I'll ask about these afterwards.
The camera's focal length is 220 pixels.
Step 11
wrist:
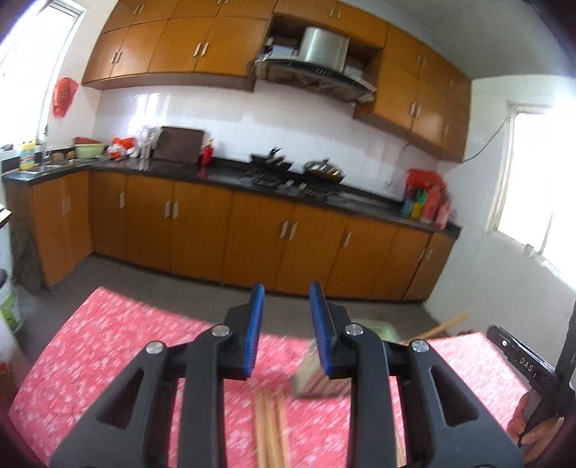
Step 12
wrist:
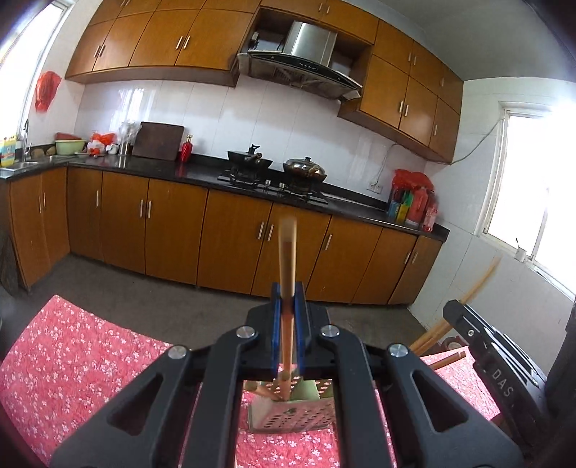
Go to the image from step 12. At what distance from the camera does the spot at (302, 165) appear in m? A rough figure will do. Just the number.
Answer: 1.5
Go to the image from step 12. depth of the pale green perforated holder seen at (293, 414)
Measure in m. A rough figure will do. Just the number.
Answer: 0.2
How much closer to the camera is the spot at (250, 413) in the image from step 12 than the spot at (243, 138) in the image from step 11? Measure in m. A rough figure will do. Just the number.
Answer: 1.5
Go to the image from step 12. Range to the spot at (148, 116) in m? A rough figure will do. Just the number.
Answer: 1.4
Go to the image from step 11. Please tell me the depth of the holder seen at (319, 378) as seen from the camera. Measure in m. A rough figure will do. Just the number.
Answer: 0.3
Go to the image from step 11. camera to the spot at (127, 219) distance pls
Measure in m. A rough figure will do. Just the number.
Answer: 1.3
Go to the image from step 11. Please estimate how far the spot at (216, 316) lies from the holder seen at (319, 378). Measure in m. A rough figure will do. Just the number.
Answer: 1.2
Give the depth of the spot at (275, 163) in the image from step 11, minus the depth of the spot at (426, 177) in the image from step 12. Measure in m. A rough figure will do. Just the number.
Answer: -0.5
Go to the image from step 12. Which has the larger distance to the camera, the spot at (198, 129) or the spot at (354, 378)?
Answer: spot at (198, 129)
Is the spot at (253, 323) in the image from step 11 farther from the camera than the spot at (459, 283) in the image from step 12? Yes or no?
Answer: no
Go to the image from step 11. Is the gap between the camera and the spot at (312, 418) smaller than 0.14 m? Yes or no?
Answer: no
